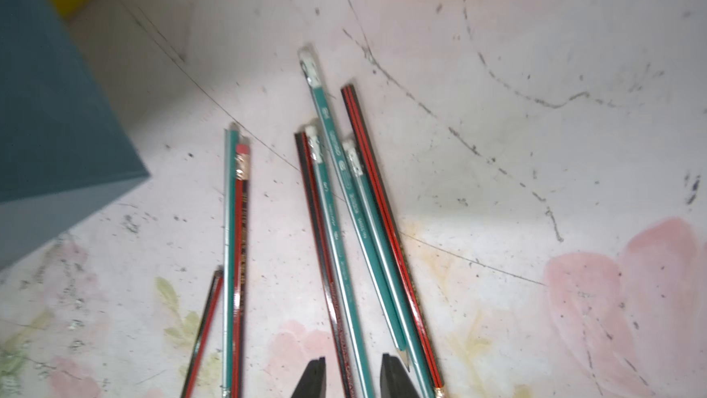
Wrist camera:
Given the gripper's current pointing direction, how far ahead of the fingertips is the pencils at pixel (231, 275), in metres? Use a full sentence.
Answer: The gripper's remaining advance to be level with the pencils at pixel (231, 275) is 0.081 metres.
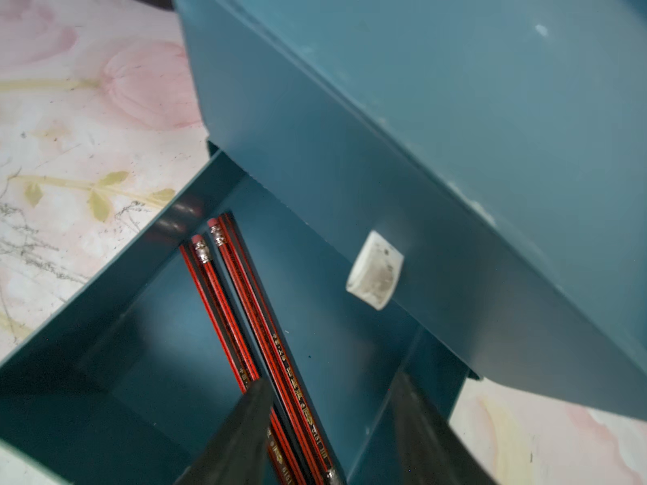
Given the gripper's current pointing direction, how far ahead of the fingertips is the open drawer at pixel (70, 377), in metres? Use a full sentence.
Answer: The gripper's remaining advance to be level with the open drawer at pixel (70, 377) is 0.038 metres.
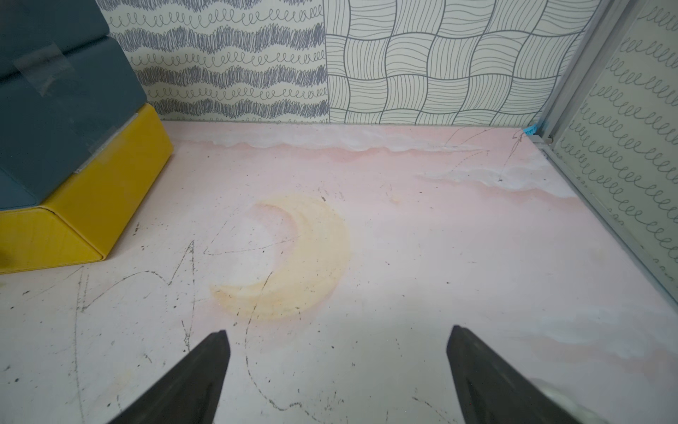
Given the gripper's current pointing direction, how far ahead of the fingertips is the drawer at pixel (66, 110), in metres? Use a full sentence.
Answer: The gripper's remaining advance to be level with the drawer at pixel (66, 110) is 0.168 metres.
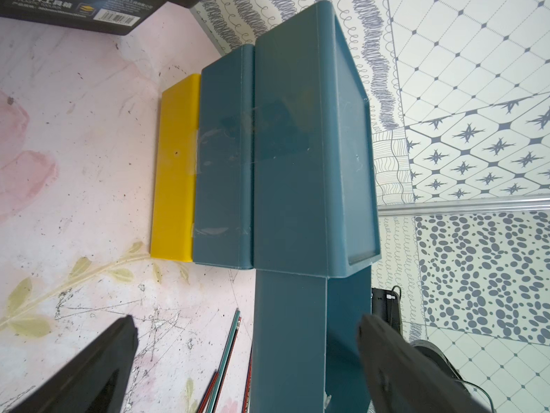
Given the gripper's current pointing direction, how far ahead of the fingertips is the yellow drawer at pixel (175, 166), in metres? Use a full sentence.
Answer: The gripper's remaining advance to be level with the yellow drawer at pixel (175, 166) is 0.194 metres.
